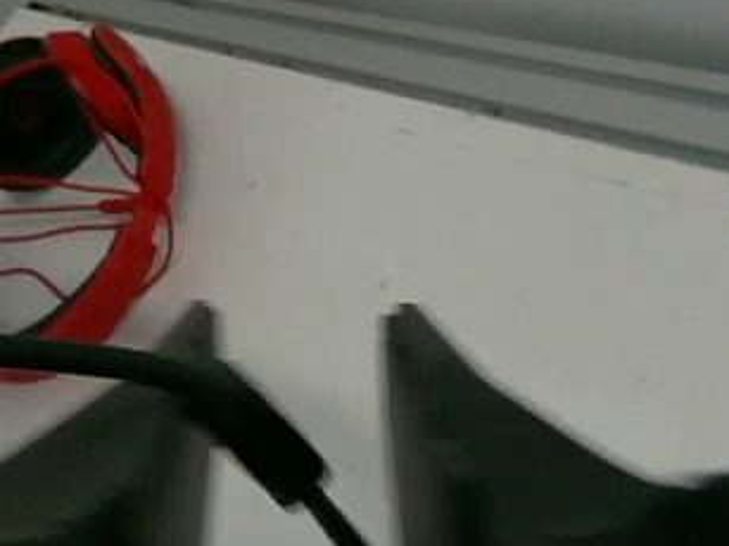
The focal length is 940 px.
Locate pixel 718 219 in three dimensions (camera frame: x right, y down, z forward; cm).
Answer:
(14.1, -2.2, 37.8)

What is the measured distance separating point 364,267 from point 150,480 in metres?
0.358

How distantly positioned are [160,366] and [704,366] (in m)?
0.287

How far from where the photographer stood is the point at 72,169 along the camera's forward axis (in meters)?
0.557

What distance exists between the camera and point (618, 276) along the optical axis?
0.385 metres

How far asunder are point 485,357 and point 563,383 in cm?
3.5

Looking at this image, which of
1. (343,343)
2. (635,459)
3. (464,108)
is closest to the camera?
(635,459)

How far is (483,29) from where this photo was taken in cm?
52.6

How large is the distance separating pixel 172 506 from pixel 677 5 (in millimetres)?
406

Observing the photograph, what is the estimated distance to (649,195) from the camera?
39.6cm

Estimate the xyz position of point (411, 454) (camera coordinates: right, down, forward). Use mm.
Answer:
(5, 19, 100)

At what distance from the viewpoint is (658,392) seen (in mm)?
358

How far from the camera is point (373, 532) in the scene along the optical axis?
378mm

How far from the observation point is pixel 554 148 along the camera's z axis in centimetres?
42.5

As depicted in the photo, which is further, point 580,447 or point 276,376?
point 276,376

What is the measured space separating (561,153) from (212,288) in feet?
0.600

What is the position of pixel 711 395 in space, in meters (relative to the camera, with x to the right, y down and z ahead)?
(0.125, 0.044, 0.350)

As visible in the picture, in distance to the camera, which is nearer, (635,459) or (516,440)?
(516,440)

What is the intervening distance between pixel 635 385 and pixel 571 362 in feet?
0.087

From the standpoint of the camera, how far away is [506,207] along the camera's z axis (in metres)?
0.421

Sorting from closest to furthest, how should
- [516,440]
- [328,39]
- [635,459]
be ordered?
1. [516,440]
2. [635,459]
3. [328,39]

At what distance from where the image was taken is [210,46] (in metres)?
0.596

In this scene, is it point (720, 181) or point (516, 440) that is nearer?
point (516, 440)
